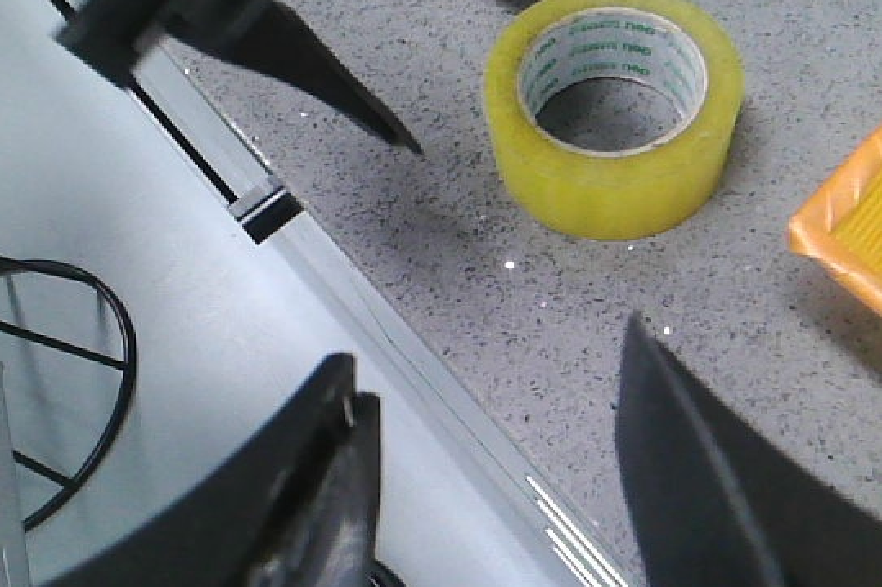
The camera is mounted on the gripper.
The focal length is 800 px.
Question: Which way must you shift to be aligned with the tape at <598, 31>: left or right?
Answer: right

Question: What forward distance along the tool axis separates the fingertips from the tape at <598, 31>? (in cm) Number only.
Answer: 28.1

